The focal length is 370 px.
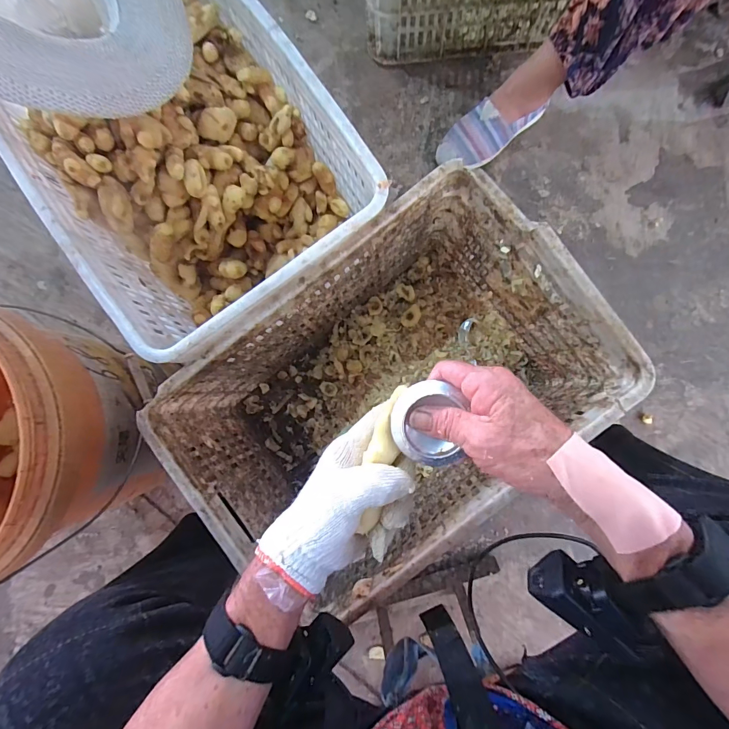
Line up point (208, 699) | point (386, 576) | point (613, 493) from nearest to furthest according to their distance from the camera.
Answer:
point (613, 493) → point (208, 699) → point (386, 576)

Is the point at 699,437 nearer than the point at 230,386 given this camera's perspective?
No

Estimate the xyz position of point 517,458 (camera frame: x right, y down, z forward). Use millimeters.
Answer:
(93, 57, 225)

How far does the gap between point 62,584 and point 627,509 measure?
94.7 centimetres

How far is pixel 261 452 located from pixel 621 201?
2.701 ft

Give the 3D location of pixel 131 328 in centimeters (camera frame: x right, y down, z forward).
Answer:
(-27.6, -4.2, 43.6)

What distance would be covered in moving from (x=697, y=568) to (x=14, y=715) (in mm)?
424

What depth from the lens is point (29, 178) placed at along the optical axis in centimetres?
46.0

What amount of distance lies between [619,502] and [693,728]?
20.1 cm

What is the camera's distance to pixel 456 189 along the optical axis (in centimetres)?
47.8

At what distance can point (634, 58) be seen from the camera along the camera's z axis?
0.719 m

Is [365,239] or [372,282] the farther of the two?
[372,282]

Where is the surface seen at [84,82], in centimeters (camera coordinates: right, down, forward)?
(-30.6, -30.8, 40.4)

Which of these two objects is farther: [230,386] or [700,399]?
[700,399]

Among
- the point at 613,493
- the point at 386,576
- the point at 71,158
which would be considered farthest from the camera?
the point at 71,158

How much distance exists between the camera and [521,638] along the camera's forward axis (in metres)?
0.654

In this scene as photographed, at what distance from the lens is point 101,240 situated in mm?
541

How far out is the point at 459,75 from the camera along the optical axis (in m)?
0.736

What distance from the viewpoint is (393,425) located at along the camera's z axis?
0.903 ft

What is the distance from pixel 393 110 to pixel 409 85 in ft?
0.196

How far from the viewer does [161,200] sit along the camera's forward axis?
548mm

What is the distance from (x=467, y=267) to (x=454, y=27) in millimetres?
467

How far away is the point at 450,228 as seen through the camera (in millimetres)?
580
